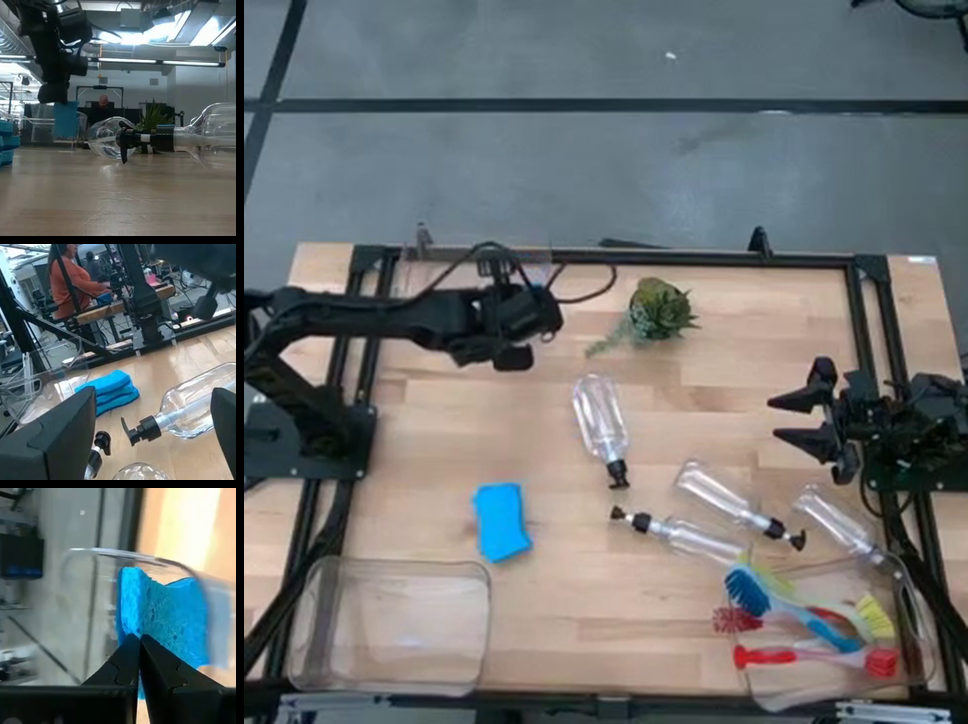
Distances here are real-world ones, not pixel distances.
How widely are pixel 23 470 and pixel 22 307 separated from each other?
0.80 metres

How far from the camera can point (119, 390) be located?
0.53m

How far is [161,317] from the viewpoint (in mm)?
763

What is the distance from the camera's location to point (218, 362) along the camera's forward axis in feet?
1.83

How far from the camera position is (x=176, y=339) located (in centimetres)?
77.5

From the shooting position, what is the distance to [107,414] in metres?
0.51

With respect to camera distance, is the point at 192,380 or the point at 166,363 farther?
the point at 166,363

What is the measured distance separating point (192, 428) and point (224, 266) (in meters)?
0.25

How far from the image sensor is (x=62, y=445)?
0.07 meters

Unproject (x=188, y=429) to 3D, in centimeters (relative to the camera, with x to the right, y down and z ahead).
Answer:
(9.7, 9.3, 35.1)

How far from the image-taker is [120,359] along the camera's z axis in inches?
31.78

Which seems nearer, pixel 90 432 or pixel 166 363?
pixel 90 432

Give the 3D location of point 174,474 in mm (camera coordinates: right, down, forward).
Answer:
(70, 138, 314)

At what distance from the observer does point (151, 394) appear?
1.736 feet

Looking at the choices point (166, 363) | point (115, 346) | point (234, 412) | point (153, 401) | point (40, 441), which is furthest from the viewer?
point (115, 346)

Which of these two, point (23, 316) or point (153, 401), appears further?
point (23, 316)

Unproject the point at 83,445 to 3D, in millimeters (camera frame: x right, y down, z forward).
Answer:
(-11, 28, 88)

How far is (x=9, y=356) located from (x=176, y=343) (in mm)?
3442

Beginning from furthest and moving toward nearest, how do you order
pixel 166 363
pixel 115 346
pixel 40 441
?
1. pixel 115 346
2. pixel 166 363
3. pixel 40 441

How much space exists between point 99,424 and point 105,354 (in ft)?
1.13

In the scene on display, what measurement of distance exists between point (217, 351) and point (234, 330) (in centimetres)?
14.0

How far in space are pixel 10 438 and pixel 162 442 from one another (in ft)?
1.12

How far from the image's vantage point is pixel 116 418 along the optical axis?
488 millimetres
